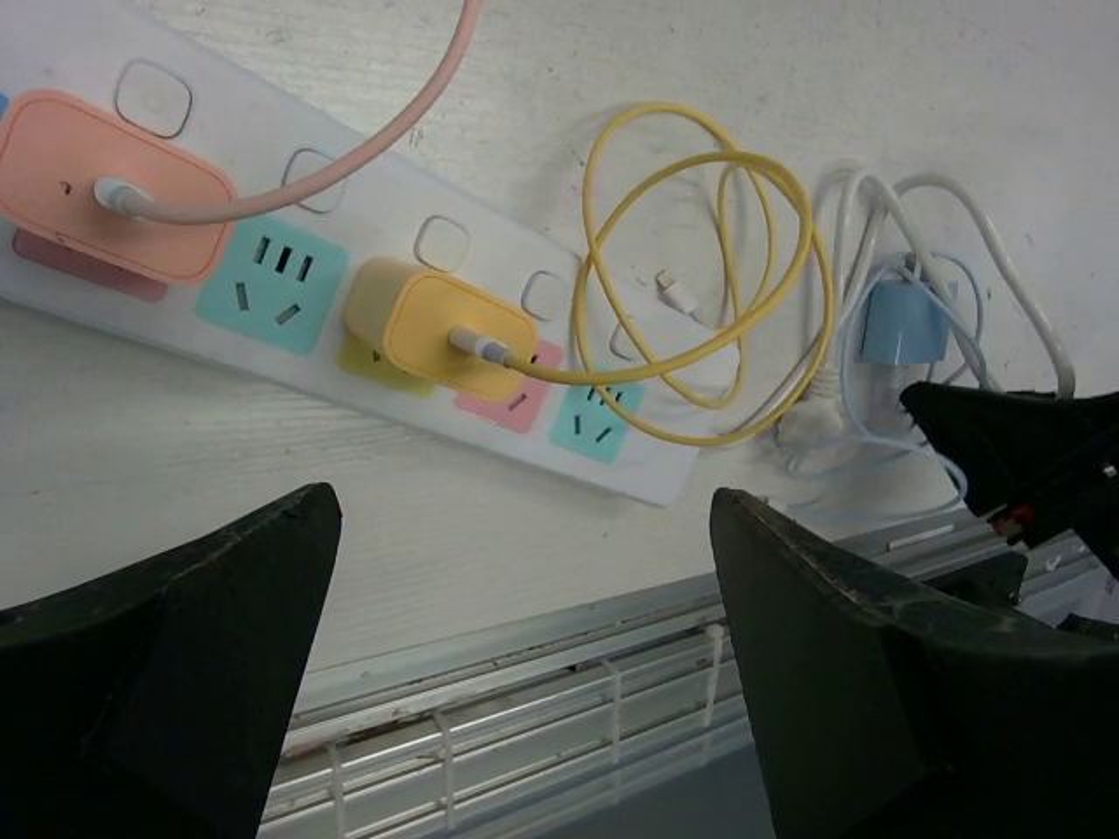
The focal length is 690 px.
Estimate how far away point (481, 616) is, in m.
0.305
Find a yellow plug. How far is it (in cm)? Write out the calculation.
Location: (406, 306)
Edges: (417, 375), (460, 279)
Size in pixels = sqrt((460 - 417)^2 + (375 - 279)^2) = 105 px
True size: about 2.9 cm
Depth = focal length * true size / size in pixels = 690 * 2.9 / 105 = 19.1 cm
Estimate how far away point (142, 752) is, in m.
0.081
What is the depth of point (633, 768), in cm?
39.4
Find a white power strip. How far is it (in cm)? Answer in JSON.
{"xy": [263, 318], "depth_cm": 21.6}
